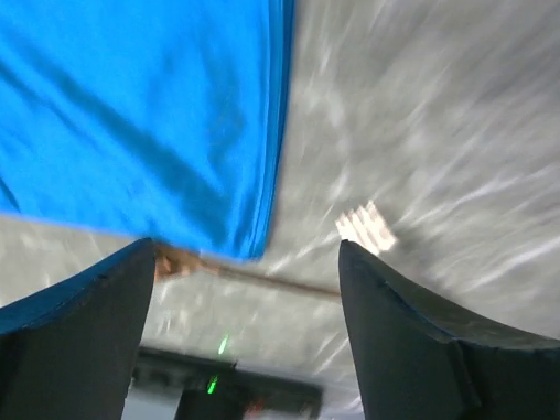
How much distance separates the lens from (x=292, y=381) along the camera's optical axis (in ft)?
1.314

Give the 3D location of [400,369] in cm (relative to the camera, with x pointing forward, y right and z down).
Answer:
(8.6, 2.3, 3.1)

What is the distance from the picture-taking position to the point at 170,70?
19.0 cm

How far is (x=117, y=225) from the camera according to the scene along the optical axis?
275 mm

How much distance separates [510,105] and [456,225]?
0.074m

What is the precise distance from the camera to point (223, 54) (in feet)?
0.594

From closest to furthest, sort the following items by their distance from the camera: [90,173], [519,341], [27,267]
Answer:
[519,341] < [90,173] < [27,267]

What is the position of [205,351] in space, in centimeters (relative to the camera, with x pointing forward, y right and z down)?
(38.8, -6.7, 12.6)

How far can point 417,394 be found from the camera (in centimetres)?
7.7

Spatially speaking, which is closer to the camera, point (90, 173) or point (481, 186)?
point (481, 186)

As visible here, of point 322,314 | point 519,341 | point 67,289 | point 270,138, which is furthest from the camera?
point 322,314

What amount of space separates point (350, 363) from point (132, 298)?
0.271 m

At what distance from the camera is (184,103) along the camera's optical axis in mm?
201

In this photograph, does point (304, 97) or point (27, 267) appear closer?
point (304, 97)

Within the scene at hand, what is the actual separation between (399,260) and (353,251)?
137mm

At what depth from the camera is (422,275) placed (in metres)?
0.266

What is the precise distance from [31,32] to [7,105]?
0.051m

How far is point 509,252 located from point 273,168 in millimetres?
139

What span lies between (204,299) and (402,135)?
19.7cm

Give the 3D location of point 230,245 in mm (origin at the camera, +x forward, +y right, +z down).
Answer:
(267, -30, 22)

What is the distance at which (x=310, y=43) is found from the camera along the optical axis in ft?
0.574

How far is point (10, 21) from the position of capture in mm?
185

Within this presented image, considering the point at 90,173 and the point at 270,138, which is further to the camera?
the point at 90,173
